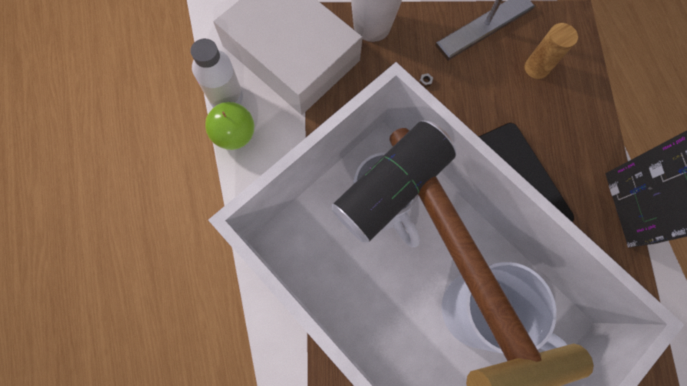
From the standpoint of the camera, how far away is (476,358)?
500mm

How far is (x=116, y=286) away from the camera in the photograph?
1145 millimetres

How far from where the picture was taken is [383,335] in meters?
0.504

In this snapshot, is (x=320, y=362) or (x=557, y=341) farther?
(x=320, y=362)

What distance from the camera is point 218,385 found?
108.5 cm

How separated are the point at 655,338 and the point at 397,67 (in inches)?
14.33

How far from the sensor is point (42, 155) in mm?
1241

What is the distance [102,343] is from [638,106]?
5.533 feet

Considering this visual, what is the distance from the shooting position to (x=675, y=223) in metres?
0.467

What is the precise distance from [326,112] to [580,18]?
40.8cm

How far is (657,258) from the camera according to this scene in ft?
1.782

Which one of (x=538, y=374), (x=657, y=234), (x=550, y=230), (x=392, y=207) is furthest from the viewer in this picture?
(x=657, y=234)

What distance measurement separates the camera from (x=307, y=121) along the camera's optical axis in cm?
58.1

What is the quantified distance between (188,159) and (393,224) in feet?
2.959

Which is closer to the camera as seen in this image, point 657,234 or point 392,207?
point 392,207

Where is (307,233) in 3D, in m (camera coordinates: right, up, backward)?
(-0.045, -0.051, -0.535)

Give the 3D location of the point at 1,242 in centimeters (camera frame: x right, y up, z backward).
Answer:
(-92.6, -13.4, -116.9)

